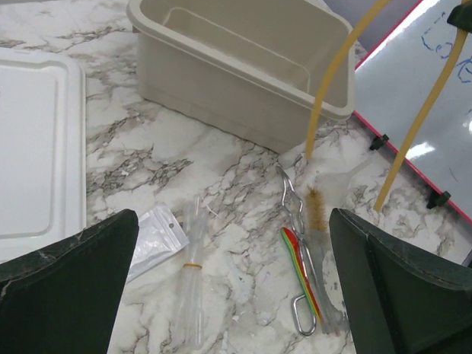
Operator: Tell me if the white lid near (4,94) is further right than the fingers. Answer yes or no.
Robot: no
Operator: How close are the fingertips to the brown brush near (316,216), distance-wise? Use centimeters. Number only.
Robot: 35
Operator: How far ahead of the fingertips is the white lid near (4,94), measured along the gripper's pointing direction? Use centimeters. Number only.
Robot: 24
